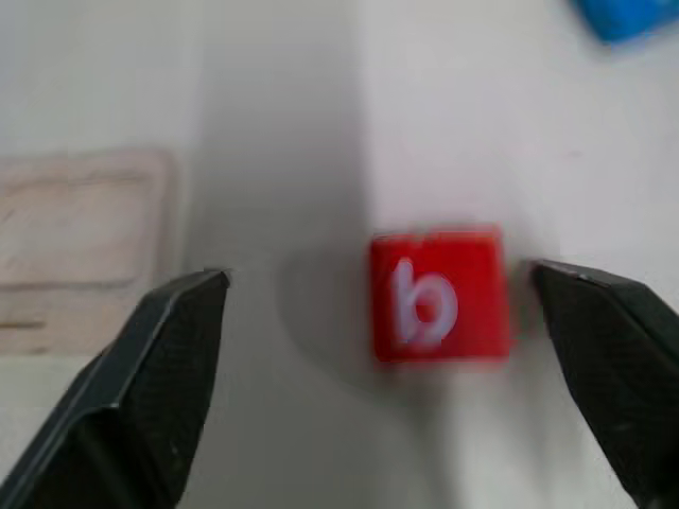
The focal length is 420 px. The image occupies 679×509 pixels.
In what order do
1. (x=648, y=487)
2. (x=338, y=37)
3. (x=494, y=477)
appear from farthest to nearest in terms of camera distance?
(x=338, y=37) → (x=494, y=477) → (x=648, y=487)

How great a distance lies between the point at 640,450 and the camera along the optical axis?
65mm

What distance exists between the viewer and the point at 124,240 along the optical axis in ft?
0.394

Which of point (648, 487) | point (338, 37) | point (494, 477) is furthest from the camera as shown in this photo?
point (338, 37)

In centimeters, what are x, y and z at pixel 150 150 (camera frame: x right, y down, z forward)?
(-5.7, -3.2, 12.8)

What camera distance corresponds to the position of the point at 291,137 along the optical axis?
12.4 centimetres

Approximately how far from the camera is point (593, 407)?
0.250 ft

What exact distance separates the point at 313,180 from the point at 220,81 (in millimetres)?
48

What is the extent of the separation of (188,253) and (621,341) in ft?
0.333

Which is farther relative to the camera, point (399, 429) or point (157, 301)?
point (399, 429)

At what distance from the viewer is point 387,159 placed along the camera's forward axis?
0.118 m

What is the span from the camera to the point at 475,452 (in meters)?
0.096

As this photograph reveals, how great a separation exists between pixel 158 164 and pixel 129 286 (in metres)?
0.038

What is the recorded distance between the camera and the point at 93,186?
12.7cm

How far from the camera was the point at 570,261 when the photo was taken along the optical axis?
103 mm

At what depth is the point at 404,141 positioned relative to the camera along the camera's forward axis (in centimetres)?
11.9

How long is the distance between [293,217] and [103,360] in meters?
0.065

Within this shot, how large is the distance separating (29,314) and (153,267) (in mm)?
38

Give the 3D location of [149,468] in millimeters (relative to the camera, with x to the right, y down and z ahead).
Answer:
(-27, 32, 61)

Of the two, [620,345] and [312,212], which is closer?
[620,345]

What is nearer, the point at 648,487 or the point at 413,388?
the point at 648,487

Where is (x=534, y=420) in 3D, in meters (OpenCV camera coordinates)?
(0.046, 0.038, 0.096)

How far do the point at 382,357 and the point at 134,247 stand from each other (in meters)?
0.076
